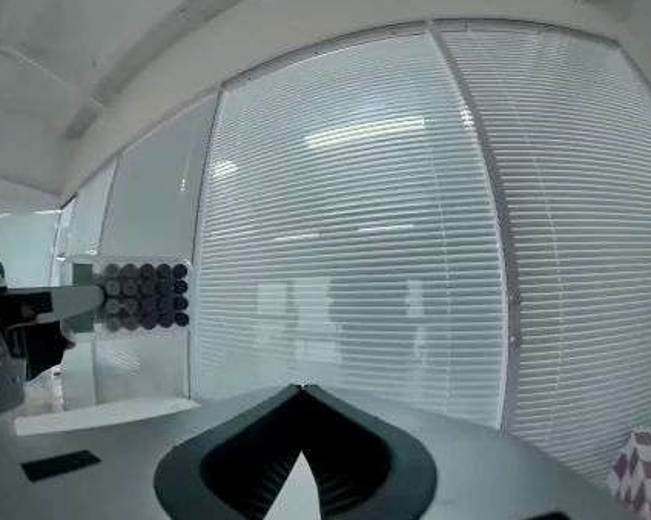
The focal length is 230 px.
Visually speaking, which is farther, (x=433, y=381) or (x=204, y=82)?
(x=204, y=82)

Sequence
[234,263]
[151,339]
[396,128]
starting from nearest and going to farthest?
[396,128] → [234,263] → [151,339]

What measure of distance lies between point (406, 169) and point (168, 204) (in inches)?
41.47

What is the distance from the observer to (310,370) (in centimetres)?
63.8

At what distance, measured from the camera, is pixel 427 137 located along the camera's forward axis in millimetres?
636

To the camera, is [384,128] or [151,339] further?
[151,339]

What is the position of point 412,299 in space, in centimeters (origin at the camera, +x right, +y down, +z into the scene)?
(22.8, 10.4, 58.6)

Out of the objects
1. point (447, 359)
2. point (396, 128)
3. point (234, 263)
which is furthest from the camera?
point (234, 263)

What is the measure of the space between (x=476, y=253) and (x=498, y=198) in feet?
0.561

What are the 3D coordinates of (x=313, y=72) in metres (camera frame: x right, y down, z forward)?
(-0.040, -0.788, 0.822)

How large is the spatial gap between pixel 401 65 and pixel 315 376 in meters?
1.115

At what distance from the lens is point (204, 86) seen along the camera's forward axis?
3.448 ft

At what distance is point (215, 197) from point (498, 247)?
3.228 feet

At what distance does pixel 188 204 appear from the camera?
920 mm

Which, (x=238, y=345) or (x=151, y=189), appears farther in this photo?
(x=151, y=189)

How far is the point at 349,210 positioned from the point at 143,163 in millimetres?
1361

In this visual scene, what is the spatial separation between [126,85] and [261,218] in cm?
282.8

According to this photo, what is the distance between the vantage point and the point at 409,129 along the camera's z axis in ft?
2.160

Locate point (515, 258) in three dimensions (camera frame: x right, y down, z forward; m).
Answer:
(0.494, -0.006, 0.515)

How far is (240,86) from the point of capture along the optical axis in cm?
95.6

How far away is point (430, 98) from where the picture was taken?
2.130ft

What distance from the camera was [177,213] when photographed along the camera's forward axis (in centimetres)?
93.8

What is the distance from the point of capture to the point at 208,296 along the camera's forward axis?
802 millimetres
